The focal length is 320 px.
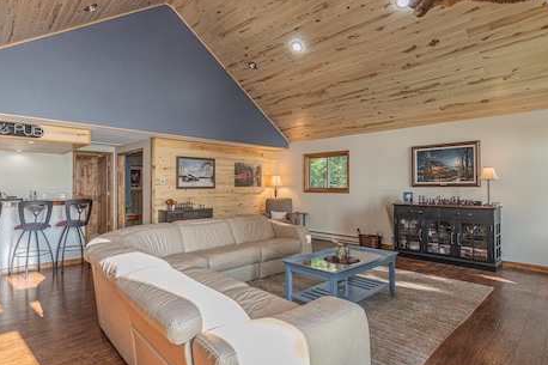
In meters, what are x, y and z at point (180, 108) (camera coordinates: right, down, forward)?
(-1.77, -1.37, 5.84)

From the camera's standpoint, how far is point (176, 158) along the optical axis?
21.0 ft

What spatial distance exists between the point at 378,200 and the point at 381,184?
0.33m

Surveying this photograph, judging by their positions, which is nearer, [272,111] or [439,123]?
[439,123]

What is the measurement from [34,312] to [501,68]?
644 cm

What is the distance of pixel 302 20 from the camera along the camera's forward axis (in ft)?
15.7

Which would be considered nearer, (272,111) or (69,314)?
(69,314)

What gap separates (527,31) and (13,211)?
733 centimetres

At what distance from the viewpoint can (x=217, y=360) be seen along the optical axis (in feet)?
3.94

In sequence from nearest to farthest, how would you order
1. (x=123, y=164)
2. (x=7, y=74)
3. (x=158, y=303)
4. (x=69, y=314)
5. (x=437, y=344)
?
1. (x=158, y=303)
2. (x=437, y=344)
3. (x=69, y=314)
4. (x=7, y=74)
5. (x=123, y=164)

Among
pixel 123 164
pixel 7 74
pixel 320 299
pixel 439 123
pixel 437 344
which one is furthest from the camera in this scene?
pixel 123 164

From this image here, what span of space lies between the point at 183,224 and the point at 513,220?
520 centimetres

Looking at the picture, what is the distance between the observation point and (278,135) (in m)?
8.02

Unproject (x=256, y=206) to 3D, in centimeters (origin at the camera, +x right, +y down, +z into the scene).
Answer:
(-48, 63, 811)

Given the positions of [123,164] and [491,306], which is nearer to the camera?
[491,306]

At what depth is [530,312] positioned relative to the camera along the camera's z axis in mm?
3348

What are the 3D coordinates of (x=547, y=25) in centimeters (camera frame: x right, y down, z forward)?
(309, -177, 375)

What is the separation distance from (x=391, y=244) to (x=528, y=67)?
3.64 metres

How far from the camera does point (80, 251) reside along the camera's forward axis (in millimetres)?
5194

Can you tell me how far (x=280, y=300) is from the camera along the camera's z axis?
2.22 meters

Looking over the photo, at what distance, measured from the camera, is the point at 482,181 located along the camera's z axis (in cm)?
555

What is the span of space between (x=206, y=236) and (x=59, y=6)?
131 inches

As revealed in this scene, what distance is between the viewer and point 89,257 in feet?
8.62
